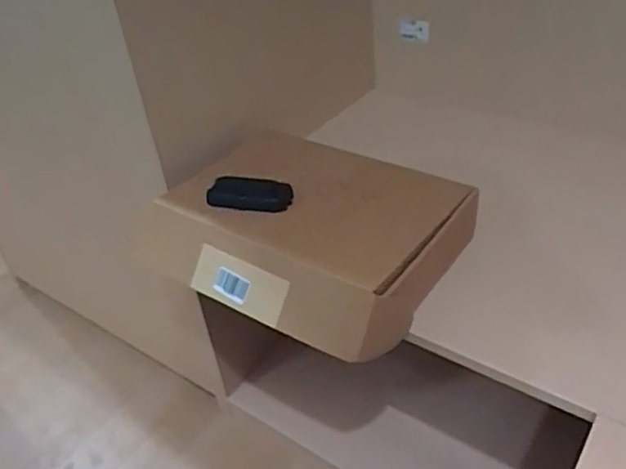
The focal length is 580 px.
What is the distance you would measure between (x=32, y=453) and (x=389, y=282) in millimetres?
937

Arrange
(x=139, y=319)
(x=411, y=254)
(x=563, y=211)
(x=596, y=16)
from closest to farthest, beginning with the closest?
(x=411, y=254) → (x=596, y=16) → (x=563, y=211) → (x=139, y=319)

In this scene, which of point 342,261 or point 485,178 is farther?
point 485,178

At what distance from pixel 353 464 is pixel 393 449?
0.080 m

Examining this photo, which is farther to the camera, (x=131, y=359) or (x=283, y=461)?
(x=131, y=359)

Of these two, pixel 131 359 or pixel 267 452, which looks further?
pixel 131 359

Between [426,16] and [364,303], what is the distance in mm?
794

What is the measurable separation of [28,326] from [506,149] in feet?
3.963

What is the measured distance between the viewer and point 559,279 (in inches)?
44.10

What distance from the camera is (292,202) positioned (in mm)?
780

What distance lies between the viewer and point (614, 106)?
108.4 cm

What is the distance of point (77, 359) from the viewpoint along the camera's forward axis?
1.357 metres

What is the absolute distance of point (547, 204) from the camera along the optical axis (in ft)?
3.941

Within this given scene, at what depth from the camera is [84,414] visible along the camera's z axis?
124.6 centimetres

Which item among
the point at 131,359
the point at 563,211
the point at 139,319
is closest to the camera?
the point at 563,211

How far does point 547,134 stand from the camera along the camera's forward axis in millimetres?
1157

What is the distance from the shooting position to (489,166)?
122.9 cm

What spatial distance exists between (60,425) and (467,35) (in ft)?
4.045

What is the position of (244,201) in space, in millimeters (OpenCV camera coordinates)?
(-91, -44, 774)

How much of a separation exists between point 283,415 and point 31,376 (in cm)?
62.1

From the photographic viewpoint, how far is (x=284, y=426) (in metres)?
1.132

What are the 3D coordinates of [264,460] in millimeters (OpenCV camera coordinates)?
(-91, 421, 1083)

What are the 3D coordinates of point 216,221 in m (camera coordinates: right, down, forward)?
(-0.130, -0.018, 0.784)
